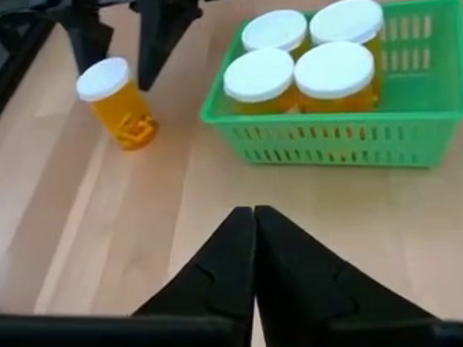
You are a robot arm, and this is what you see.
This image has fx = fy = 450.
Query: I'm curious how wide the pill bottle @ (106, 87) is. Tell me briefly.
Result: 38 millimeters or so.
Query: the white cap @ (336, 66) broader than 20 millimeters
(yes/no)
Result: Yes
